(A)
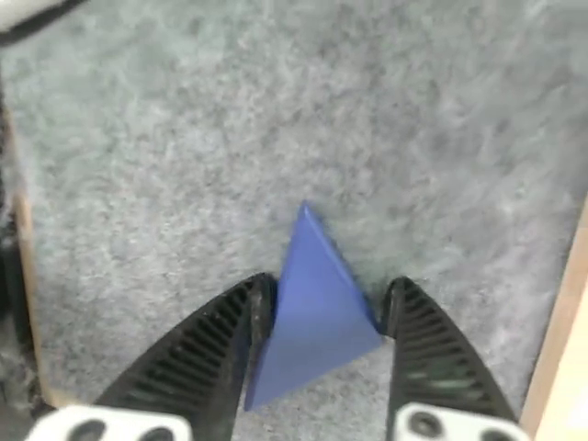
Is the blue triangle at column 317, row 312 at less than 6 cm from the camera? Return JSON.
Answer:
{"result": false}
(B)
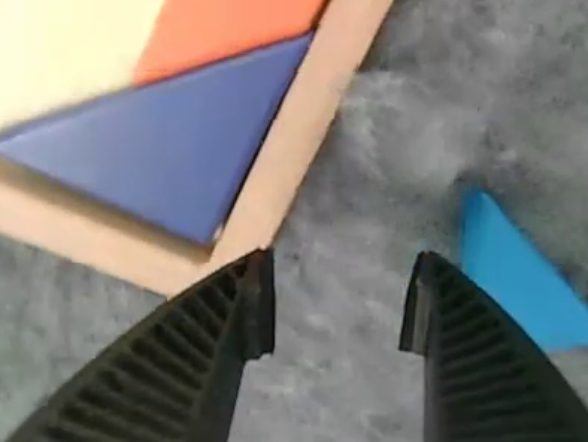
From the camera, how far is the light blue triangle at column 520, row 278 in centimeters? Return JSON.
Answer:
{"result_cm": 14.0}
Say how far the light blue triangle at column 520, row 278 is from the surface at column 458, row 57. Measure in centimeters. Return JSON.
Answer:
{"result_cm": 4.8}
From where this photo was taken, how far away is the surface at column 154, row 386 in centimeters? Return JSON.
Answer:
{"result_cm": 9.5}
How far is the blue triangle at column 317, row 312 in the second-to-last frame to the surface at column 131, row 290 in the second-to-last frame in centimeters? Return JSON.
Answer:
{"result_cm": 5.2}
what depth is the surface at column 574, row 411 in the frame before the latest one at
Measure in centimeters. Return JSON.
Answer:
{"result_cm": 13.6}
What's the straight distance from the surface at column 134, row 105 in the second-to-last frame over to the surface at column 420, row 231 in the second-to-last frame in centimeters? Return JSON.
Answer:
{"result_cm": 7.9}
